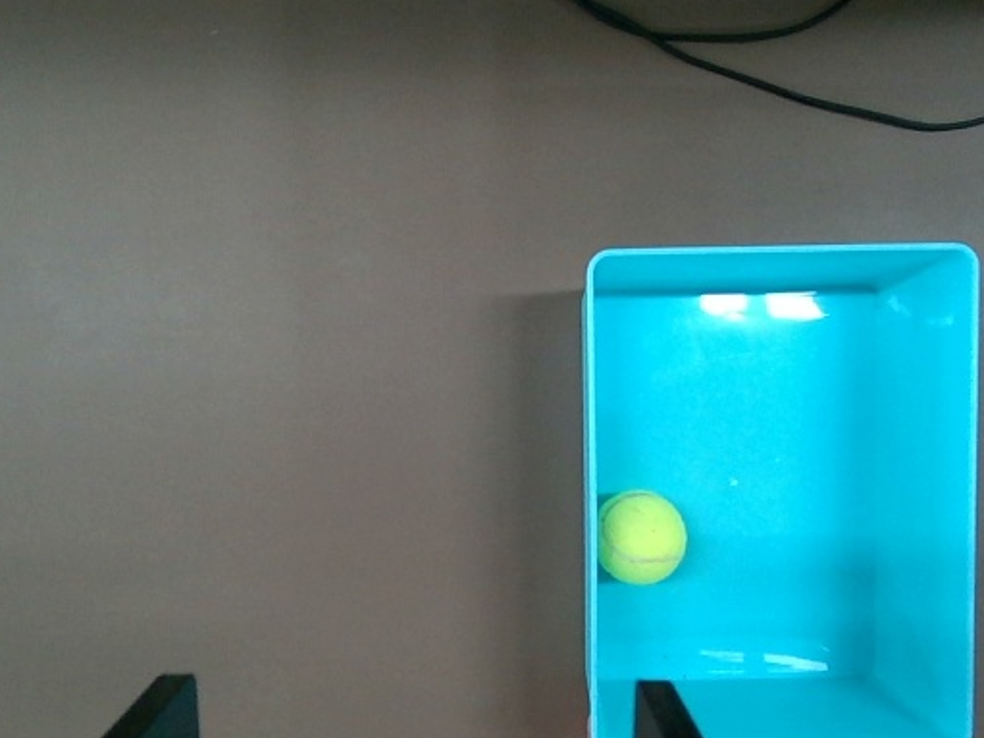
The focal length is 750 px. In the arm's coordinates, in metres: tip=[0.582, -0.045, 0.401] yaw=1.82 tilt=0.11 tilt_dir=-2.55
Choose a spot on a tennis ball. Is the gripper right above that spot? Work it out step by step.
Tennis ball: at (640, 534)
Spot straight below the gripper: (471, 496)
Error right in the picture ≈ 0.115 m
Error up in the picture ≈ -0.020 m
Picture right, in the arm's axes = (cos(yaw), sin(yaw)) = (cos(1.82), sin(1.82)) = (-0.247, 0.969)
Picture up, in the arm's axes = (-sin(yaw), cos(yaw)) = (-0.969, -0.247)
Move = error right × picture right + error up × picture up = 0.115 × (-0.247, 0.969) + (-0.020) × (-0.969, -0.247) = (-0.009, 0.116) m
Target = tip + move = (0.582, -0.045) + (-0.009, 0.116) = (0.573, 0.071) m
Length of the move = √((-0.009)² + 0.116²) = 0.116 m
Lined up (within 0.02 m)? 0.116 ≥ 0.02, so no
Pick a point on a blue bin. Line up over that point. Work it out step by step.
Blue bin: at (776, 253)
Spot straight below the gripper: (471, 496)
Error right in the picture ≈ 0.191 m
Error up in the picture ≈ 0.159 m
Picture right, in the arm's axes = (cos(yaw), sin(yaw)) = (cos(1.82), sin(1.82)) = (-0.247, 0.969)
Picture up, in the arm's axes = (-sin(yaw), cos(yaw)) = (-0.969, -0.247)
Move = error right × picture right + error up × picture up = 0.191 × (-0.247, 0.969) + 0.159 × (-0.969, -0.247) = (-0.201, 0.146) m
Target = tip + move = (0.582, -0.045) + (-0.201, 0.146) = (0.381, 0.101) m
Length of the move = √((-0.201)² + 0.146²) = 0.248 m
Lined up before moving (within 0.02 m)? 0.248 ≥ 0.02, so no
